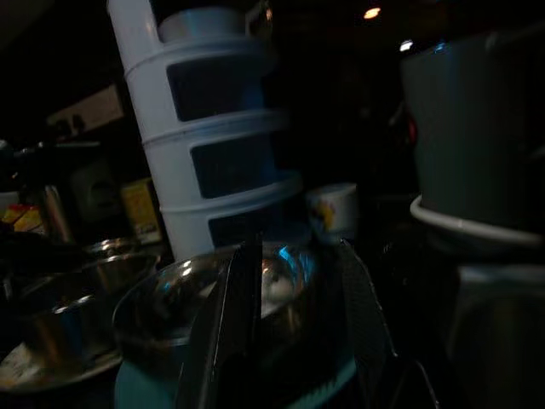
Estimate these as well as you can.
What's the camera depth reading for pixel (140, 211)?
=> 765 millimeters.
Does the bowl seen at (195, 298) fall at a range of less than 430 millimeters from the camera? (Y/N)
=> Y.
How much distance separates the camera from pixel (203, 255)?
=> 350 millimeters.
Could you tell me how far apart pixel (104, 276) and the bowl seen at (195, 298) really are?
=> 189 millimeters.
So how far away from us is pixel (104, 276) in this picture?
=> 436 millimeters.
What's the camera's distance to pixel (303, 256)?
=> 287 millimeters.
